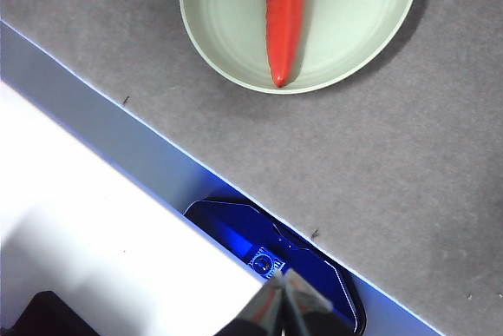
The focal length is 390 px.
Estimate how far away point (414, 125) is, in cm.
31.8
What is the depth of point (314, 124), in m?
0.336
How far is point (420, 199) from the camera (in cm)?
31.3
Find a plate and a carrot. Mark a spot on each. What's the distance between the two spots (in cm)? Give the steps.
Plate: at (345, 32), depth ≈ 33.3 cm
Carrot: at (284, 13), depth ≈ 32.8 cm
Offset across the image ≈ 5.4 cm
Depth offset = 33.3 - 32.8 = 0.5 cm
Straight-line distance = sqrt(offset across the image^2 + depth offset^2) = sqrt(5.4^2 + 0.5^2) = 5.4 cm
